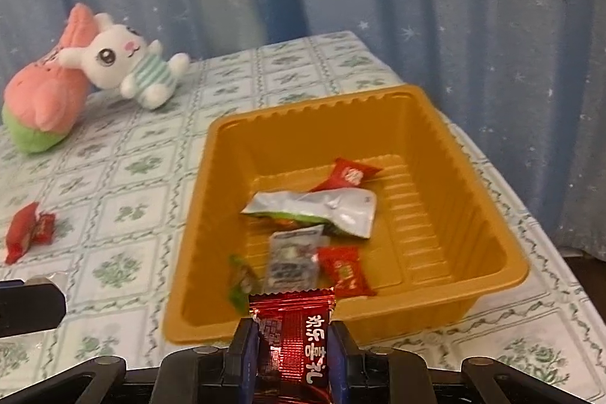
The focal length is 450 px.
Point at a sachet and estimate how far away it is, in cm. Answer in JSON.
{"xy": [293, 259], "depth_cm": 33.4}
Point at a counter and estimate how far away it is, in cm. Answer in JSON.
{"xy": [125, 264], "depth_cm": 40.3}
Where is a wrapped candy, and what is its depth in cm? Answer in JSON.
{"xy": [293, 355], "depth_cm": 13.1}
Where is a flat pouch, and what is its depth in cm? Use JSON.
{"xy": [317, 208], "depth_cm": 37.0}
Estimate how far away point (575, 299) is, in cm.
27.3
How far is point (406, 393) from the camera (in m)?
0.077
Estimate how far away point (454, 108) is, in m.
0.922
